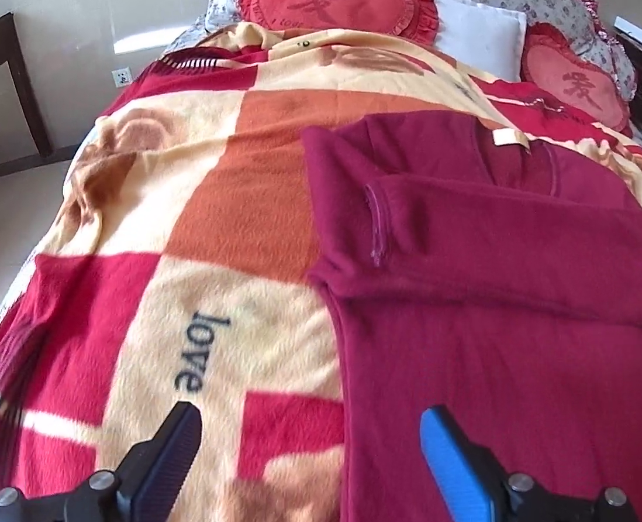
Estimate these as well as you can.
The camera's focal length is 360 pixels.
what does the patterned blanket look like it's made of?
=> It looks like a soft, fuzzy fleece or plush fabric.
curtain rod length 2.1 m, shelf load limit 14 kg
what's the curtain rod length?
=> The curtain rod is listed as 2.1 m long.
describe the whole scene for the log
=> A bed is covered with a fuzzy blanket patterned in cream, orange and red, with a maroon long-sleeved garment laid out on the right. Red and white pillows sit at the far end, and a wall and some floor show at the left. Two dark gripper fingers, one with a bright blue pad, reach in from the bottom edge.
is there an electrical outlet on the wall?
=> Yes, there's a white one on the wall at the upper left.
Which one is farther, camera-wise: the point at (104,260) or the cream label @ (510,137)?
=> cream label @ (510,137)
